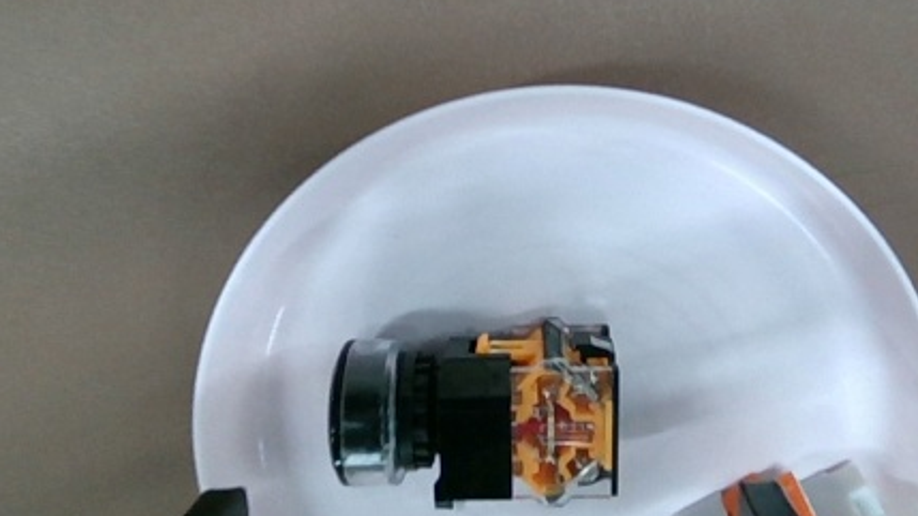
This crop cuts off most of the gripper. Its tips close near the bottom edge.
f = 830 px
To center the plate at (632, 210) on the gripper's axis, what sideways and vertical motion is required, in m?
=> 0.033 m to the right; 0.051 m up.
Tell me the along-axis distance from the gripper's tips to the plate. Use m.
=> Approx. 0.053 m.
